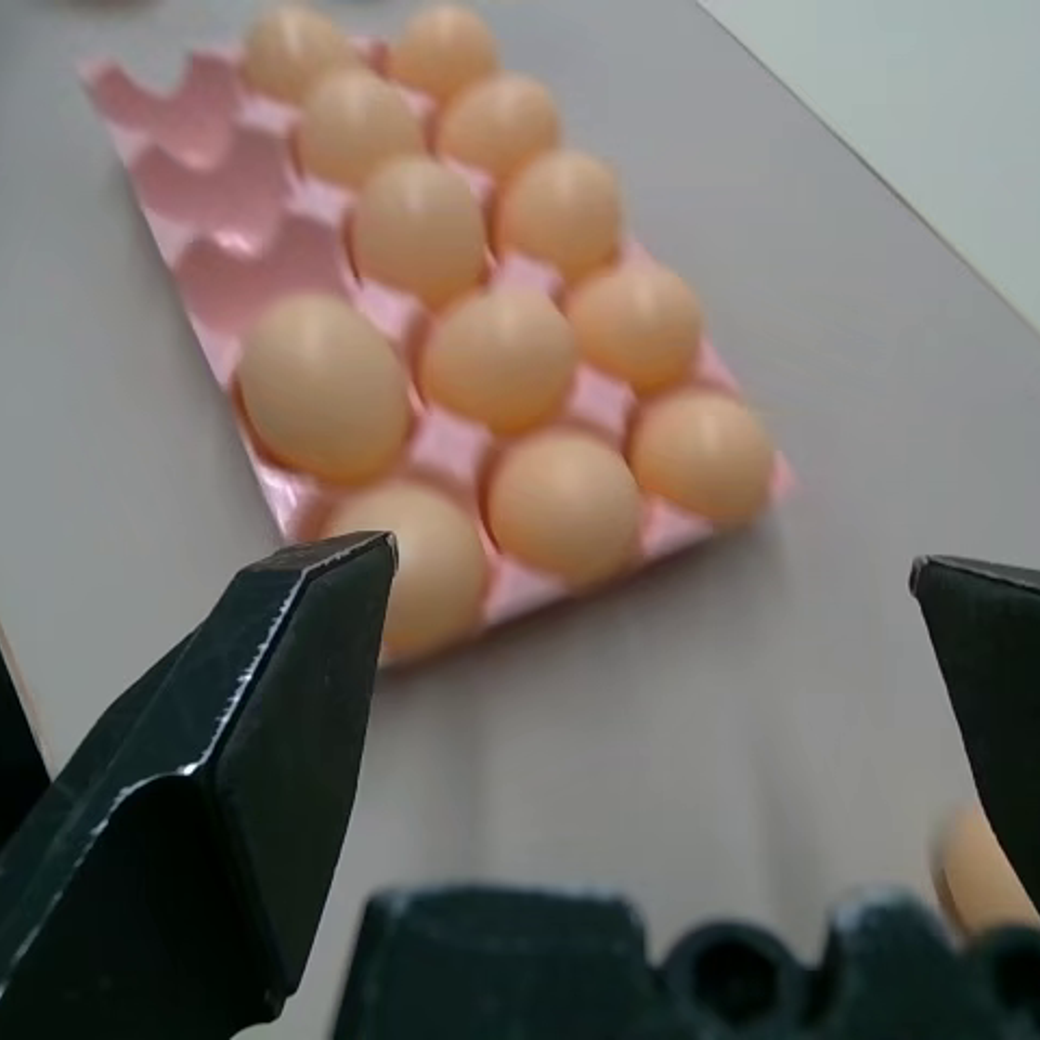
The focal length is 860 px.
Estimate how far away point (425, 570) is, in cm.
18.9
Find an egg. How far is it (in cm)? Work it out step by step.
Pixel: (321, 380)
Endpoints: (255, 323), (393, 461)
Size in pixels = √((393 − 255)² + (461 − 323)²) = 195 px
True size ≈ 4.6 cm
Distance from the camera = focal length × true size / size in pixels = 860 × 4.6 / 195 = 20.3 cm
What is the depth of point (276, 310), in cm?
20.8
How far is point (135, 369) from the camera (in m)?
0.25
